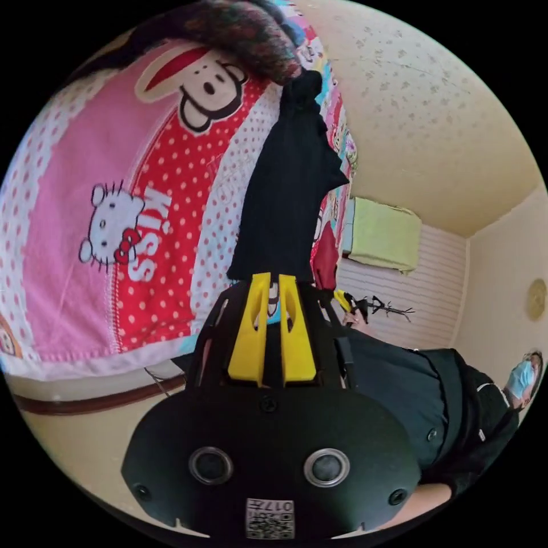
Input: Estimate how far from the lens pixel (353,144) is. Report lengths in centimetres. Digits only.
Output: 110.3
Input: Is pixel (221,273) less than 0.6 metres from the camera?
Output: yes
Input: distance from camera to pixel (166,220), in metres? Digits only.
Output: 0.174
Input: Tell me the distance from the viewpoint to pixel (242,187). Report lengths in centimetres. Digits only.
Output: 27.1
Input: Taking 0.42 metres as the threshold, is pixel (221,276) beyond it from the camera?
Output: no
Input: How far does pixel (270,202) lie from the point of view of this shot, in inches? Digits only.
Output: 14.2
